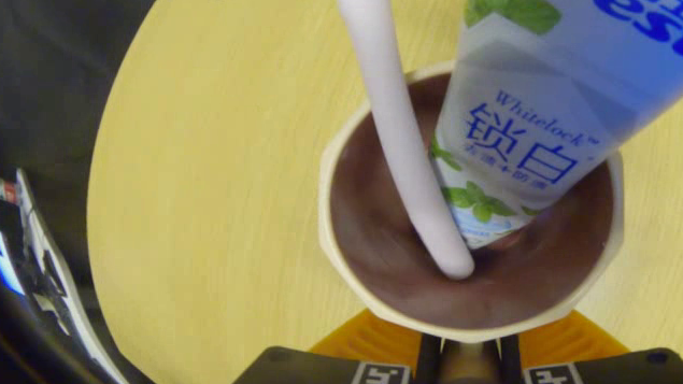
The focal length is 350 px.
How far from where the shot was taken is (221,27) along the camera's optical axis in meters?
0.300

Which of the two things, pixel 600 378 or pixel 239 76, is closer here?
pixel 600 378

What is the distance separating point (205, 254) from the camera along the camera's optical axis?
11.20 inches

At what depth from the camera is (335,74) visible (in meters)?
0.246

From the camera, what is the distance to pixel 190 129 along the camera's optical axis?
300mm

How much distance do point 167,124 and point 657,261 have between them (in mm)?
419

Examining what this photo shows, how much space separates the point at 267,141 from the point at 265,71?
6.6 cm

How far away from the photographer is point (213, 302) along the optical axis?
28.2 centimetres

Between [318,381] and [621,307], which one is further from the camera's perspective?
[621,307]

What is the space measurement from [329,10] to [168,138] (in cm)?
20.0

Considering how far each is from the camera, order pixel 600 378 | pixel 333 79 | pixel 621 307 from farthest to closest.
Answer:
pixel 333 79
pixel 621 307
pixel 600 378

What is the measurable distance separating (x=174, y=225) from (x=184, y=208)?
0.024m

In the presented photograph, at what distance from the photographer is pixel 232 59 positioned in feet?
0.942

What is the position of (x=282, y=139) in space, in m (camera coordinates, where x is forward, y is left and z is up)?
(0.259, 0.045, 0.042)

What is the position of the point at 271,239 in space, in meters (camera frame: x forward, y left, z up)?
(0.258, 0.053, -0.039)

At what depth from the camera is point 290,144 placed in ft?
0.839

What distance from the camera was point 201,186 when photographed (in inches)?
11.40

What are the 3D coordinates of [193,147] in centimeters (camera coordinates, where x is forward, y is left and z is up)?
(29.7, 13.7, 3.9)

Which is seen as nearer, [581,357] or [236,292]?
[581,357]

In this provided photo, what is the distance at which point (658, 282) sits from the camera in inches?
5.83

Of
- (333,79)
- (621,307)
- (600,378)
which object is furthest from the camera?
(333,79)

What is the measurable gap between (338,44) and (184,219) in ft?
0.698

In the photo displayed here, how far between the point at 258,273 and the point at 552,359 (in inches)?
8.87
